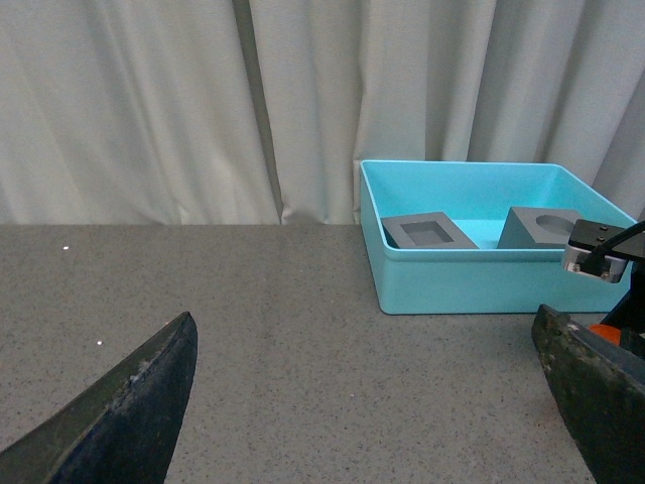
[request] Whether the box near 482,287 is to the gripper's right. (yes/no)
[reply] Yes
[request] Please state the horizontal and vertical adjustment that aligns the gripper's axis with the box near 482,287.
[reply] Right: 6.8 in; down: 7.9 in
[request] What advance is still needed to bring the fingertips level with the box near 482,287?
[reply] About 11.6 in
